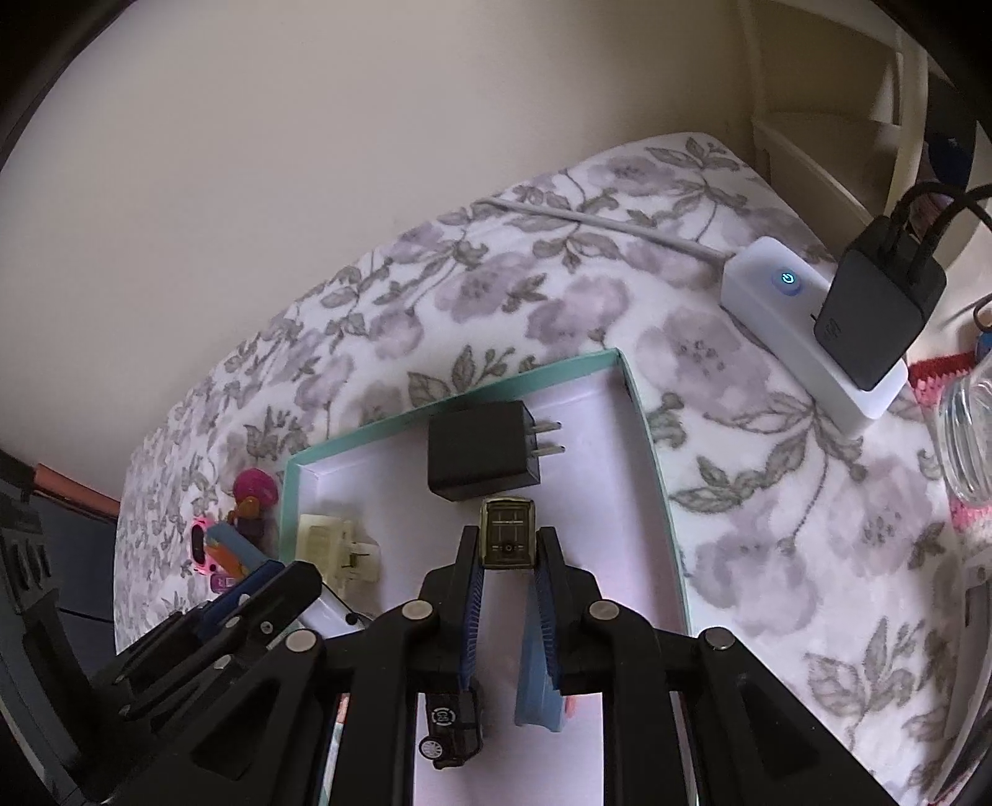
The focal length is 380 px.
Sweeping your eyes left to right across the picture, which one do you see second, the gold patterned lighter or the white power strip?
a: the gold patterned lighter
b: the white power strip
b

If this photo were printed across a two-page spread, which page would the white power strip be on, right or left?
a: left
b: right
b

If a waterline drawn on the image rose steadily from its bottom edge, which of the white power strip or the gold patterned lighter would it reach first?
a: the white power strip
b: the gold patterned lighter
b

If you crop this photo a little at a time from the bottom edge, which of the gold patterned lighter or the white power strip gets cut off first?
a: the gold patterned lighter
b: the white power strip
a

